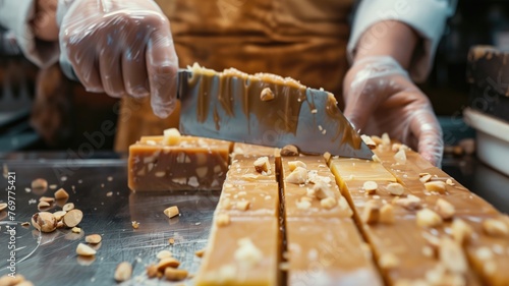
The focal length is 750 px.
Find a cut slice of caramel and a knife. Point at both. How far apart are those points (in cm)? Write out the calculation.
Cut slice of caramel: at (177, 164), depth ≈ 69.3 cm
Knife: at (265, 113), depth ≈ 66.4 cm
Offset in the image plane ≈ 9.3 cm
Depth offset = 69.3 − 66.4 = 2.9 cm
Straight-line distance = √(offset in the image plane² + depth offset²) = √(9.3² + 2.9²) = 9.7 cm
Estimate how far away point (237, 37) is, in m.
0.85
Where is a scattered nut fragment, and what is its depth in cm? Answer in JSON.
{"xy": [452, 255], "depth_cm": 46.7}
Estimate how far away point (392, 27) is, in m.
0.81
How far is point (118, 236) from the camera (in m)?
0.60
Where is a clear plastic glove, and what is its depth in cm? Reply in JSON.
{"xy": [391, 106], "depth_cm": 75.2}
